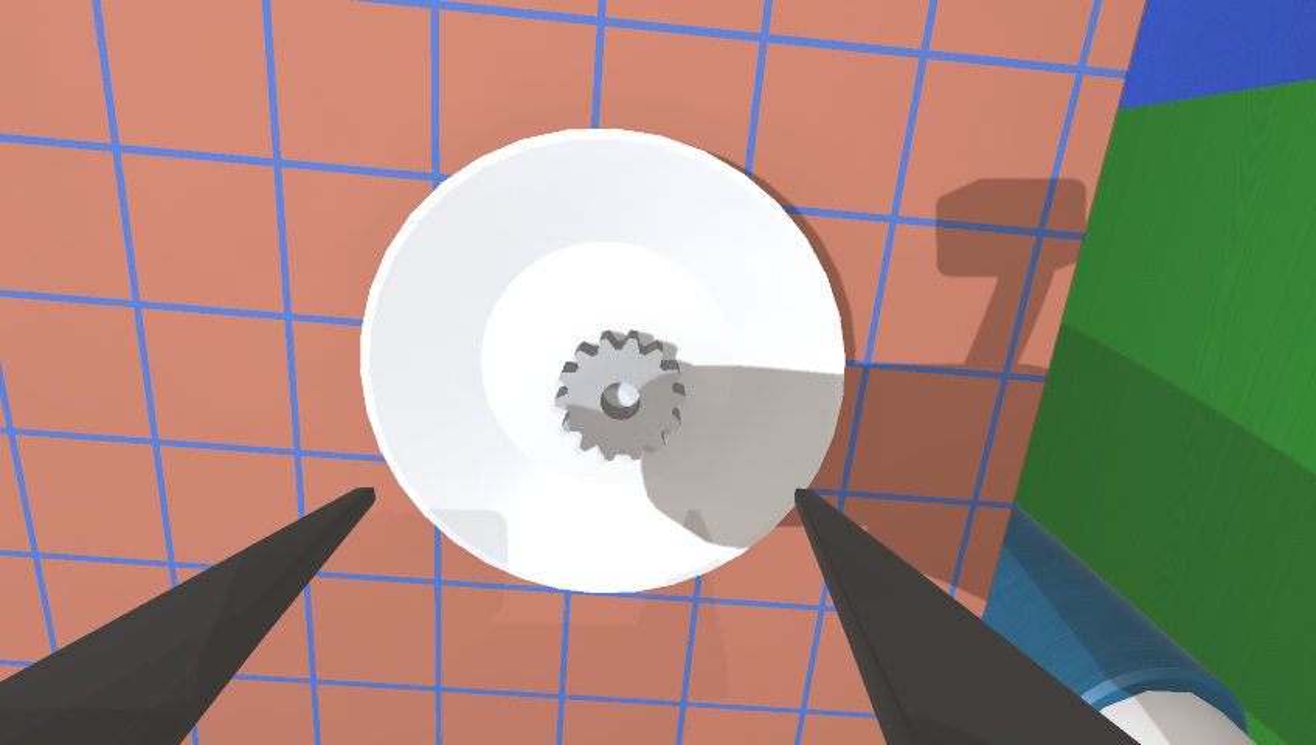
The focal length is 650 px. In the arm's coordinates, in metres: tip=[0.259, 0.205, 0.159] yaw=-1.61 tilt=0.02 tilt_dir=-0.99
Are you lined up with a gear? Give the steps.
Gear: at (612, 418)
Where the gripper would land: (607, 379)
Offset right in the image ~ 0.001 m
Offset up in the image ~ -0.014 m
Image right, in the arm's axes = (cos(yaw), sin(yaw)) = (cos(-1.61), sin(-1.61)) = (-0.039, -0.999)
Image up, in the arm's axes = (-sin(yaw), cos(yaw)) = (0.999, -0.039)
Move = offset right * image right + offset up * image up = 0.001 * (-0.039, -0.999) + (-0.014) * (0.999, -0.039) = (-0.014, 0.000) m
Target = tip + move = (0.259, 0.205) + (-0.014, 0.000) = (0.245, 0.205) m
Length of the move = sqrt((-0.014)**2 + 0.000**2) = 0.014 m
Lined up (within 0.02 m)? 0.014 < 0.02, so yes
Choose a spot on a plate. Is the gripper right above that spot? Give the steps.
Plate: at (565, 281)
Where the gripper would land: (607, 379)
Offset right in the image ~ -0.015 m
Offset up in the image ~ 0.033 m
Image right, in the arm's axes = (cos(yaw), sin(yaw)) = (cos(-1.61), sin(-1.61)) = (-0.039, -0.999)
Image up, in the arm's axes = (-sin(yaw), cos(yaw)) = (0.999, -0.039)
Move = offset right * image right + offset up * image up = -0.015 * (-0.039, -0.999) + 0.033 * (0.999, -0.039) = (0.034, 0.014) m
Target = tip + move = (0.259, 0.205) + (0.034, 0.014) = (0.293, 0.219) m
Length of the move = sqrt(0.034**2 + 0.014**2) = 0.037 m
Lined up (within 0.02 m)? 0.037 >= 0.02, so no
